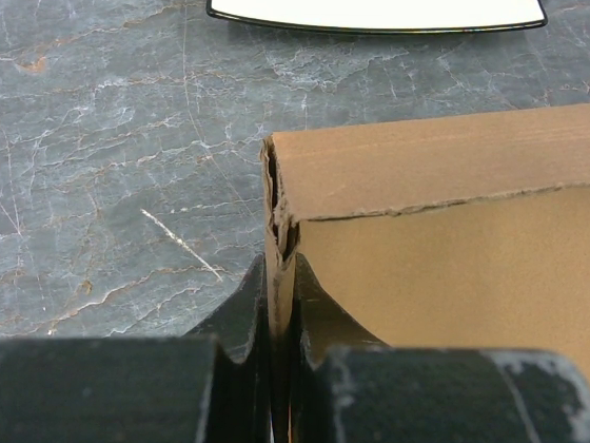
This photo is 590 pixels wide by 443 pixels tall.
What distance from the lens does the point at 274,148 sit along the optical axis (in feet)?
0.39

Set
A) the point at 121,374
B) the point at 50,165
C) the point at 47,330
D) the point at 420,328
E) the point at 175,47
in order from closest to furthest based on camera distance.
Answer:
the point at 121,374 → the point at 420,328 → the point at 47,330 → the point at 50,165 → the point at 175,47

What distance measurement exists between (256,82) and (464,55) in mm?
150

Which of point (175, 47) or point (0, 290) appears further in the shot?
point (175, 47)

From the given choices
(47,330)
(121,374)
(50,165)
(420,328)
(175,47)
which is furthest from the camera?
(175,47)

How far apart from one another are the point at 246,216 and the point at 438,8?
7.18 inches

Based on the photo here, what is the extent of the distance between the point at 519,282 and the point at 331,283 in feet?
0.28

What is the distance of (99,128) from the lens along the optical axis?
269 millimetres

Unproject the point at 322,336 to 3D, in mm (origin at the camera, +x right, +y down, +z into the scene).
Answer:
(5, 22, 79)

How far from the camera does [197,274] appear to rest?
0.808ft

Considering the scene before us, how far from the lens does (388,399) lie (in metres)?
0.03

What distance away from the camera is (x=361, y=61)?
11.38 inches

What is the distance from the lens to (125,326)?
0.24 metres

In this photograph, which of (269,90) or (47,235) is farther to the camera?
(269,90)

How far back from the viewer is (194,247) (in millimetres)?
250

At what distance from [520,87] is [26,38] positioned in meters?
0.35

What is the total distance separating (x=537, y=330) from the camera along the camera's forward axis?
18.9 centimetres

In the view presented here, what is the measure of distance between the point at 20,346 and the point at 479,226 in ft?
0.53

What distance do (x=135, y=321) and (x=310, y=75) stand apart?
195mm

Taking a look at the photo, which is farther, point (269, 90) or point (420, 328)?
point (269, 90)

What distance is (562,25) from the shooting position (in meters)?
0.30

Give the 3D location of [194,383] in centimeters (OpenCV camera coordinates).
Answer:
(-0.8, 1.3, 3.4)

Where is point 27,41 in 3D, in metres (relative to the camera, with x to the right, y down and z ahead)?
(-0.190, -0.128, 0.285)
